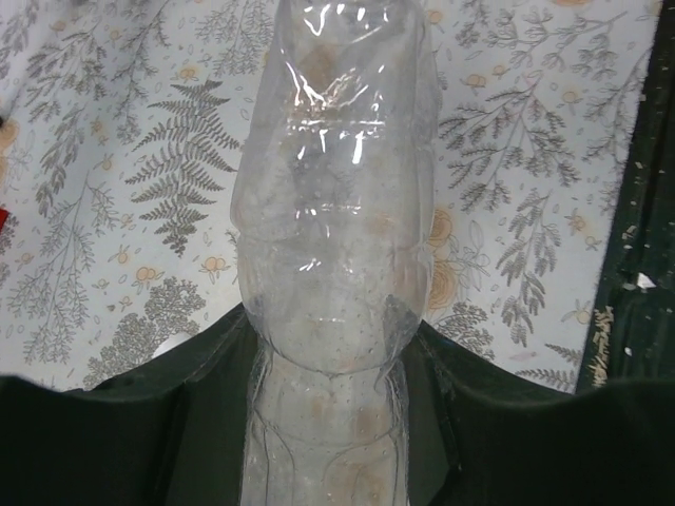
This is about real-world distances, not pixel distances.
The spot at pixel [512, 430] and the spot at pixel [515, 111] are 31.1 cm apart.
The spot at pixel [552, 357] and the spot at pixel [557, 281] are 5.0 cm apart.
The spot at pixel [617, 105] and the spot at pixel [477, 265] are 15.3 cm apart.
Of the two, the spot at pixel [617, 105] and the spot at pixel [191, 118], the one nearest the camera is the spot at pixel [617, 105].
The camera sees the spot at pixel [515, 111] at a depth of 30.4 cm.
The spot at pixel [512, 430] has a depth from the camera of 4.6 cm.
